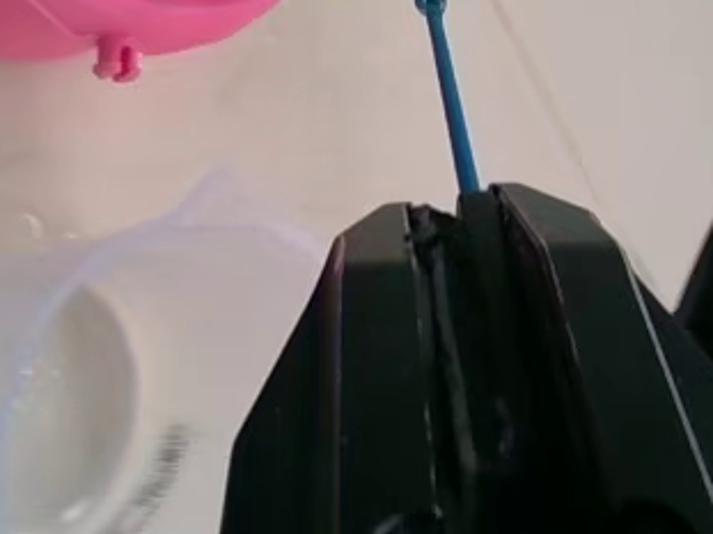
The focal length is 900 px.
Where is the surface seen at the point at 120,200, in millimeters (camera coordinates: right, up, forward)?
(-72, 21, 278)

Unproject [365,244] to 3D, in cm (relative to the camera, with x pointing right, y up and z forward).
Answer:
(0.1, 0.2, 7.7)

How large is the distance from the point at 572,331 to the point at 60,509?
0.217 metres

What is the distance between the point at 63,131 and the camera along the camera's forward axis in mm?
266

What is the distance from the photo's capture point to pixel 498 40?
1.365ft

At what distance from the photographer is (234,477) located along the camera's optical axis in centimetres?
6.6

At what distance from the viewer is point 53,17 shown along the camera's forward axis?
0.621 ft

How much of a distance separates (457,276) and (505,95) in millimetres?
354

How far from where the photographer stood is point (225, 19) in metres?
0.205

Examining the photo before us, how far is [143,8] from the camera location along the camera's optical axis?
19.4 cm

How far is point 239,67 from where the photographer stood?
0.303 metres

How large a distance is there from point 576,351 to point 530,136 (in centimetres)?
38.0

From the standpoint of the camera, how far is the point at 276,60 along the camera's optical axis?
31.4cm

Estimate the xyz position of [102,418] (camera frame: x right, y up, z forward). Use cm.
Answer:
(-7.2, -4.2, 26.5)

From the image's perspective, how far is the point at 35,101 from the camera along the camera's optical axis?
261mm
